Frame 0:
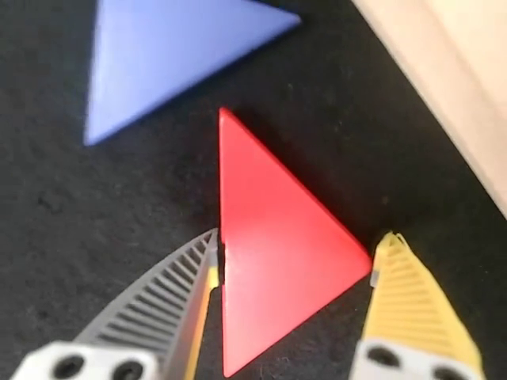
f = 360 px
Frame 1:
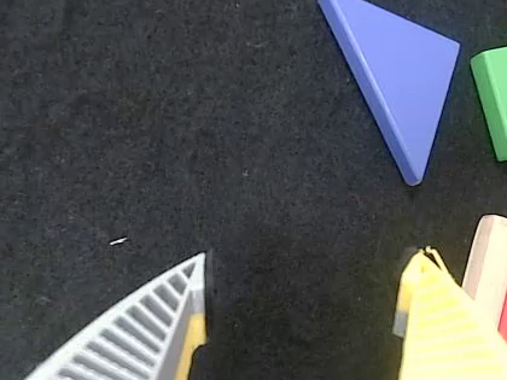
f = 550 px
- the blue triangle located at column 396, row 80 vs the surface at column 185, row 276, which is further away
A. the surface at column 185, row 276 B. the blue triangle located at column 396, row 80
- B
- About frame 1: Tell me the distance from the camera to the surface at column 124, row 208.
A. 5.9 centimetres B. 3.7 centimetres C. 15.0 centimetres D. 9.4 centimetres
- C
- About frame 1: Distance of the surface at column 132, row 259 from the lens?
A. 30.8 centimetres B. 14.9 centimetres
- B
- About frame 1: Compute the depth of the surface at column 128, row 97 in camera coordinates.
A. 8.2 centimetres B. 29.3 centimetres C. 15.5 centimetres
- C
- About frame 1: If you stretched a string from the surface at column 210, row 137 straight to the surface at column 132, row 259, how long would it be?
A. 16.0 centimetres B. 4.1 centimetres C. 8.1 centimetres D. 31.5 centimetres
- B
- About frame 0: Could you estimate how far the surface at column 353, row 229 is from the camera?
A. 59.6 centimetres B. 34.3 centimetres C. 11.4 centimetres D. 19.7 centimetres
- C
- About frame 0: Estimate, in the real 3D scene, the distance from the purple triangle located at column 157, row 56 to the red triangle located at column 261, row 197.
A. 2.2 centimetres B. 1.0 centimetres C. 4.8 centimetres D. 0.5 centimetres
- C
